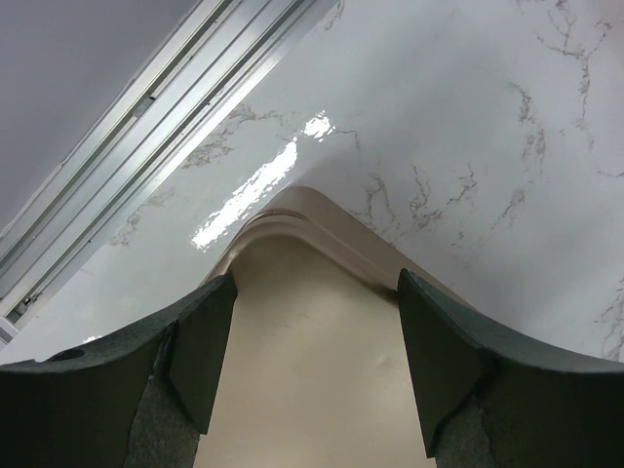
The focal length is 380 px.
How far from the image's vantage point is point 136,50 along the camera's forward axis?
24.2 cm

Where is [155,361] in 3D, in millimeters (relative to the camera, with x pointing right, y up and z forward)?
(-34, -27, 81)

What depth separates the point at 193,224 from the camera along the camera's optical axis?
22.5 cm

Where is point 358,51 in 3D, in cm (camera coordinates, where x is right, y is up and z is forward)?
(2.0, 9.1, 18.8)

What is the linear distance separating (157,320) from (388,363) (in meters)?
0.12

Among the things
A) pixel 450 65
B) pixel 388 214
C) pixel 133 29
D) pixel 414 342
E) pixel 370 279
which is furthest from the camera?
pixel 133 29

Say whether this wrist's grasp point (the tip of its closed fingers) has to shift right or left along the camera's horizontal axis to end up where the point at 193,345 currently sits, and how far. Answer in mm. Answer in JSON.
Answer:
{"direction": "left", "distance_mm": 32}

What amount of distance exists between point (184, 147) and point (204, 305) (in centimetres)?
13.3

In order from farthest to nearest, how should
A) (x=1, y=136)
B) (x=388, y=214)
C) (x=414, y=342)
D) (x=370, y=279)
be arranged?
(x=1, y=136)
(x=388, y=214)
(x=370, y=279)
(x=414, y=342)

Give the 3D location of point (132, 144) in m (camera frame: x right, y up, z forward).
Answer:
(-0.127, 0.062, 0.261)

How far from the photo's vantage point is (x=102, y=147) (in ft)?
0.88

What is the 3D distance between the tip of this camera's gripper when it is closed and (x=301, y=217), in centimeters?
3.2

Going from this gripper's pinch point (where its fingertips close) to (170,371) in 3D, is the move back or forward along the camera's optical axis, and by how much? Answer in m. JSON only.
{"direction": "back", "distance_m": 0.062}

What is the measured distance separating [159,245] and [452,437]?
0.20 meters

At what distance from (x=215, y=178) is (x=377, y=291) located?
11.2 cm

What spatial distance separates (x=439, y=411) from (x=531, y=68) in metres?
0.17

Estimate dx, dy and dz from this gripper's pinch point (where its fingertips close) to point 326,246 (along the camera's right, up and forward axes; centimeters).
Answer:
(0.5, 1.4, 1.1)

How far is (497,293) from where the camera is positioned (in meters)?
0.22

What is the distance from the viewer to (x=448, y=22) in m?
0.18

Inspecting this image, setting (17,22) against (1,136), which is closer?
(17,22)

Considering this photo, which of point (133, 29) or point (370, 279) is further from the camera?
point (133, 29)

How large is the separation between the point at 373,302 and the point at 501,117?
11.4cm

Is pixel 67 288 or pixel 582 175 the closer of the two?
pixel 582 175

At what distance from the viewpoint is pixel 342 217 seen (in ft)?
0.66

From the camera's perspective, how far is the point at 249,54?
0.21 m

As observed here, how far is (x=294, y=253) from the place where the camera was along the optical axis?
0.16 meters

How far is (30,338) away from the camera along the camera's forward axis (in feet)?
0.87
